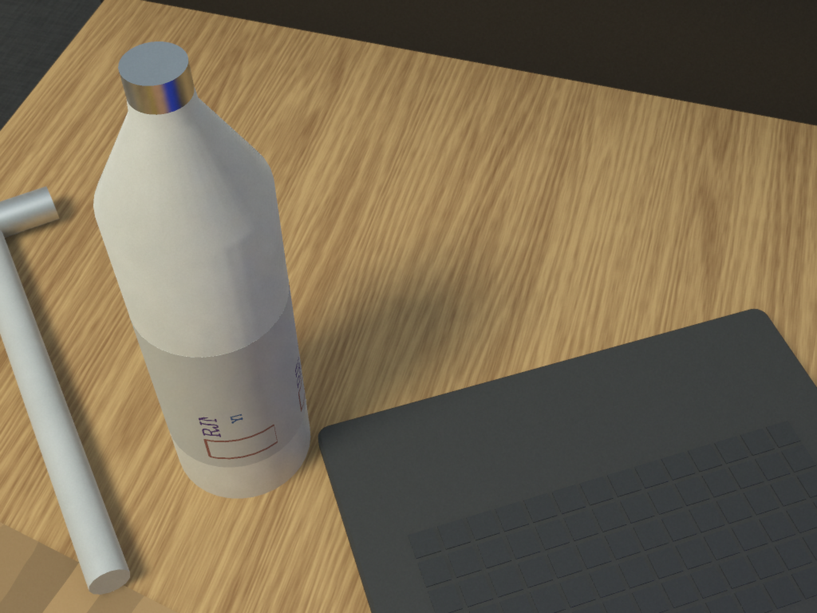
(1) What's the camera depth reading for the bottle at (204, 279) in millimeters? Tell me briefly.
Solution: 497mm, roughly.
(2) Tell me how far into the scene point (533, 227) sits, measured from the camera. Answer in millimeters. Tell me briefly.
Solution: I'd say 811mm.
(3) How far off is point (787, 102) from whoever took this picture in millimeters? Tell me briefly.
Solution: The depth is 873mm.
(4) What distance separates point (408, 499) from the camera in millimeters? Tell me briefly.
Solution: Estimated at 652mm.
